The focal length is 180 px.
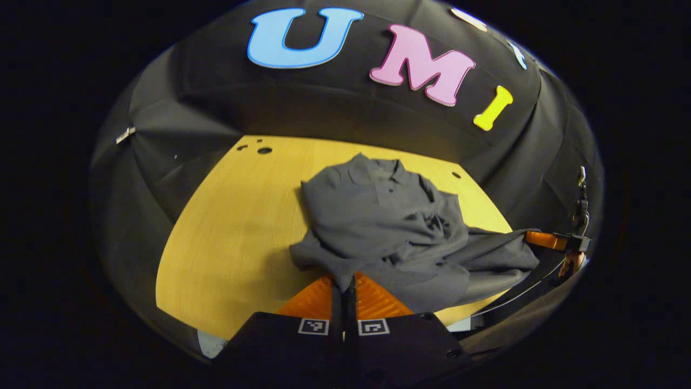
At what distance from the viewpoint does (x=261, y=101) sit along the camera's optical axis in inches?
18.52

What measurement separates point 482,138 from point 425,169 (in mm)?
403

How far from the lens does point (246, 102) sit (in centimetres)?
45.8

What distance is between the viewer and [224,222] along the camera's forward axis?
30.5 centimetres

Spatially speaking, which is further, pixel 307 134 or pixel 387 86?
pixel 307 134

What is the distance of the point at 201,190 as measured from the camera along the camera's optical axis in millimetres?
359

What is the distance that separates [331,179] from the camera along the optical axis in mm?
435

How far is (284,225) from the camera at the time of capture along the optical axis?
0.339 m

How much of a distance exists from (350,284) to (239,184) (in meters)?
0.428

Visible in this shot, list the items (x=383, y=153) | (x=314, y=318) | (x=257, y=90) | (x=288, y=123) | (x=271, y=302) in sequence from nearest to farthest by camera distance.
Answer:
(x=314, y=318), (x=271, y=302), (x=257, y=90), (x=288, y=123), (x=383, y=153)

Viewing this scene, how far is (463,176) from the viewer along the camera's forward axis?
729mm

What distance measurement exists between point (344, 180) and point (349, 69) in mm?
406

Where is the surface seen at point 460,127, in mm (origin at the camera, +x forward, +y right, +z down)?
(580, 512, -355)

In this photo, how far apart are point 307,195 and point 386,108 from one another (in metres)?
0.461

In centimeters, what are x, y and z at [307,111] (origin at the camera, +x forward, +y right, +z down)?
(54.2, -13.6, -35.9)

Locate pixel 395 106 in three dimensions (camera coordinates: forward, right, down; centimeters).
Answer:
(52.9, 18.5, -37.9)

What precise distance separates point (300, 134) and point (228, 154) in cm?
30.3

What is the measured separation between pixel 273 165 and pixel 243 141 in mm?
252

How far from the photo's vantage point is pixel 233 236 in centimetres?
28.5

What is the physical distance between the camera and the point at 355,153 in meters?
0.643

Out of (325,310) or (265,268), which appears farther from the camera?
(265,268)

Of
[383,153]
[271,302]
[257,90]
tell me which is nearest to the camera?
[271,302]

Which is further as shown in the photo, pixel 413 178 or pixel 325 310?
pixel 413 178
